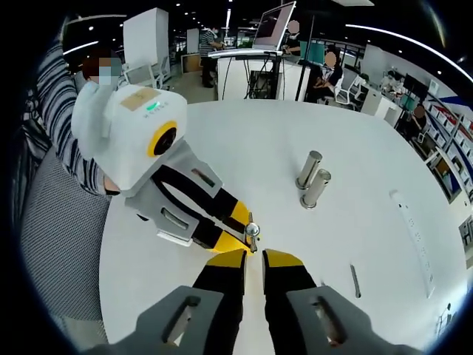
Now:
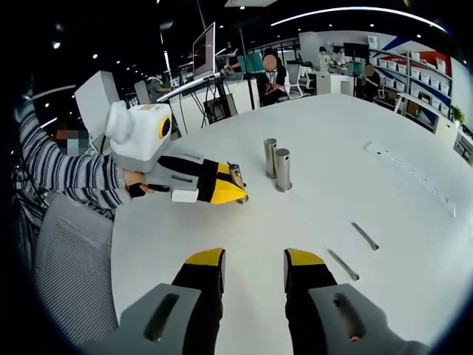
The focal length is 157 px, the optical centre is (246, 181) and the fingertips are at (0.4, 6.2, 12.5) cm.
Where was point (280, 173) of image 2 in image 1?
[311, 191]
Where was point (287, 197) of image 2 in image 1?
[307, 216]
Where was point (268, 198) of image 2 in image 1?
[290, 209]
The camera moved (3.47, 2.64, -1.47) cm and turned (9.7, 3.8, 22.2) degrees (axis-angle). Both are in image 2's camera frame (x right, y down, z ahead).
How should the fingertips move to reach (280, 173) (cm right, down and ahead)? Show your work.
Match in image 1: (311, 191)
Lens distortion: too large to triangulate
Depth ≈ 21.7 cm
Right of the camera = (x - centre x) · depth / focal length = (280 - 246) · 21.7 / 157 = 4.7 cm
Down from the camera = (y - centre y) · depth / focal length = (173 - 181) · 21.7 / 157 = -1.1 cm
Offset = (right, down, depth) - fingertips = (4.7, -1.1, 21.7) - (0.4, 6.2, 12.5) = (4.3, -7.3, 9.2) cm
Between the fingers? no
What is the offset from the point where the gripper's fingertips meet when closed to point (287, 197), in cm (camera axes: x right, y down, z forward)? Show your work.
Match in image 1: (307, 216)
Lens distortion: too large to triangulate
Depth ≈ 22.5 cm
Right of the camera ≈ 6.0 cm
Down from the camera ≈ 2.4 cm
Offset = (right, down, depth) - fingertips = (6.0, 2.4, 22.5) - (0.4, 6.2, 12.5) = (5.6, -3.8, 10.0) cm
Between the fingers? no
